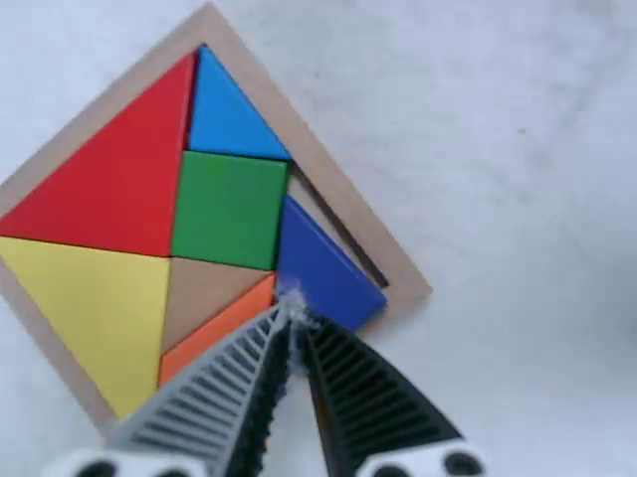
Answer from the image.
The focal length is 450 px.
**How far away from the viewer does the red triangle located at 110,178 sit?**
15.1 centimetres

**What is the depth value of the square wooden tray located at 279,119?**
14.2 centimetres

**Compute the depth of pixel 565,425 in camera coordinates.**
14.1 centimetres

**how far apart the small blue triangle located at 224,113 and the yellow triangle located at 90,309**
8.1 centimetres

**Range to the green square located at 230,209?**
14.4 centimetres

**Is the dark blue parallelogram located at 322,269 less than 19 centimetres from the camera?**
Yes

